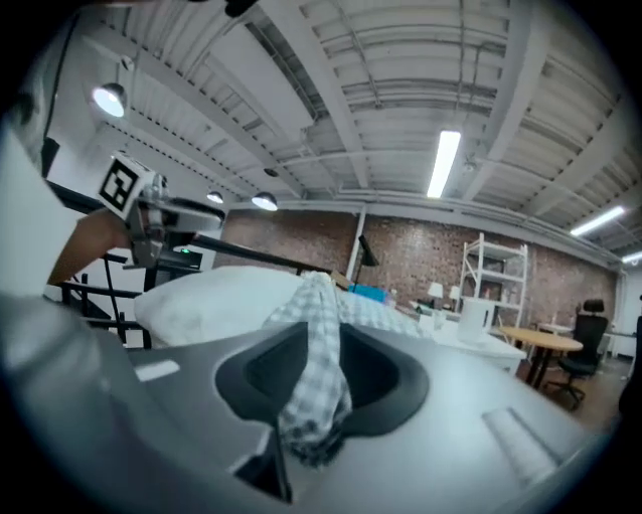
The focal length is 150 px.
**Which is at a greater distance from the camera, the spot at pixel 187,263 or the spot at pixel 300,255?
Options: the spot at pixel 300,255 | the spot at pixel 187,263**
the spot at pixel 187,263

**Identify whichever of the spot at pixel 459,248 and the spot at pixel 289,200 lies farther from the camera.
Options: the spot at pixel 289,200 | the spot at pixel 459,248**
the spot at pixel 289,200

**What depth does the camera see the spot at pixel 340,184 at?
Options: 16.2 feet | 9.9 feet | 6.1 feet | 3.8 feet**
9.9 feet

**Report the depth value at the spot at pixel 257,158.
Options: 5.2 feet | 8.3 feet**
8.3 feet

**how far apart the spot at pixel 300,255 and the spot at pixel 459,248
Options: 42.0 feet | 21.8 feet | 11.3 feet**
11.3 feet

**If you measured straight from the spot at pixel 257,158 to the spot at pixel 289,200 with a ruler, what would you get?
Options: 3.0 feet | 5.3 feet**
5.3 feet

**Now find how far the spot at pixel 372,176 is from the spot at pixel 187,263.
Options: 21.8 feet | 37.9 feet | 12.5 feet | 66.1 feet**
21.8 feet

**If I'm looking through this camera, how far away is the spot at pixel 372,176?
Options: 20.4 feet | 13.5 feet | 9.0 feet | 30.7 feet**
9.0 feet

